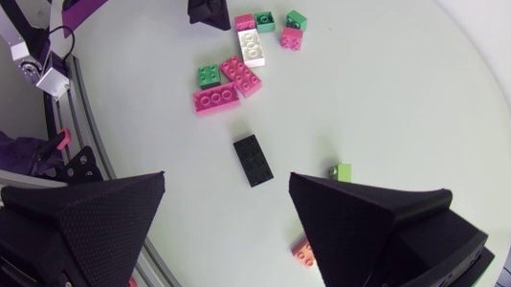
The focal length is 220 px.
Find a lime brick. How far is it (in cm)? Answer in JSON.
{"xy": [342, 170], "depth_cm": 23.9}
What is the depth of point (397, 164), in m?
0.25
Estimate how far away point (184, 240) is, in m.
0.27
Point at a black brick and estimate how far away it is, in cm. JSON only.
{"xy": [254, 160], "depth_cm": 27.5}
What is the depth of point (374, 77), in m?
0.30
